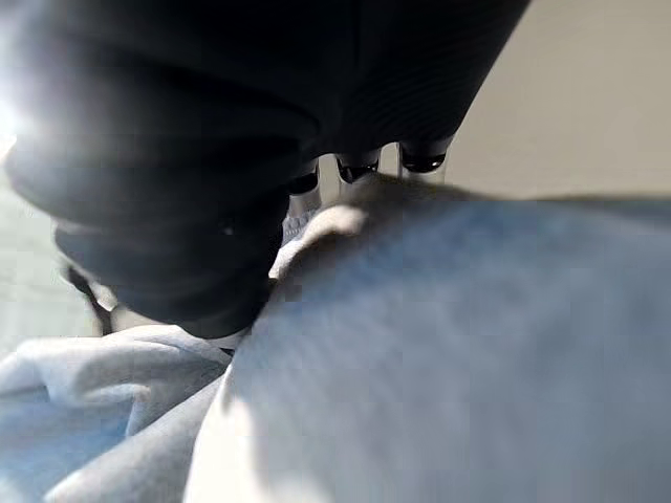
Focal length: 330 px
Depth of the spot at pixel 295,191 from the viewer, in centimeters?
12.4 cm
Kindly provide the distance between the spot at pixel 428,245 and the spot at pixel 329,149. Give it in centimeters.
3.7 cm
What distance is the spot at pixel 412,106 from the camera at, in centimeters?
7.5 cm
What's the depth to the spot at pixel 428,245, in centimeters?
7.7 cm
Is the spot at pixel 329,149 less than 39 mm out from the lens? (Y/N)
N
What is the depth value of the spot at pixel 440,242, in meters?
0.075 m
